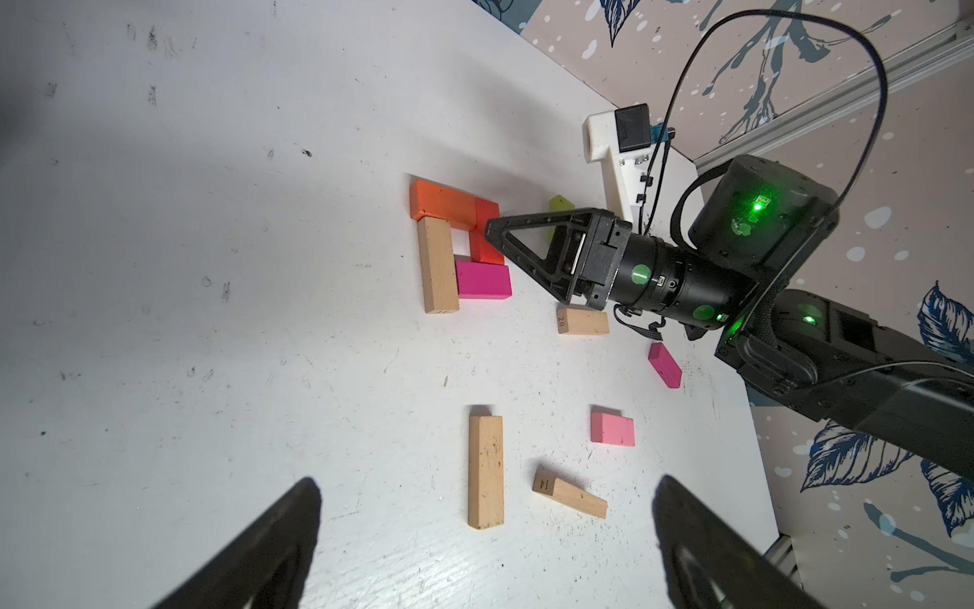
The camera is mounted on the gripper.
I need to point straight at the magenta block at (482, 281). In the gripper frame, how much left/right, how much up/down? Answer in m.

0.002 m left, 0.038 m down

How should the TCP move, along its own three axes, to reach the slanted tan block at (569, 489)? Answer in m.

0.075 m right, 0.189 m down, 0.135 m forward

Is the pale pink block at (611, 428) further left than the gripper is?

No

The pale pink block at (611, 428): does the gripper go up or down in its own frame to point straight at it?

Down

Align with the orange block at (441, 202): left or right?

Left

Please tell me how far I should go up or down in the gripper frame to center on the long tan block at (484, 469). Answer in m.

0.144 m down

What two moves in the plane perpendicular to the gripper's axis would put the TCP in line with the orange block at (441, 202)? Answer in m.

0.038 m left, 0.023 m up

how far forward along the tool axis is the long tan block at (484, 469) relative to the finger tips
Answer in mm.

Approximately 118 mm

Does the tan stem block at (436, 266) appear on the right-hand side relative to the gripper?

No

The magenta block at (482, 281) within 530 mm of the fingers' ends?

Yes

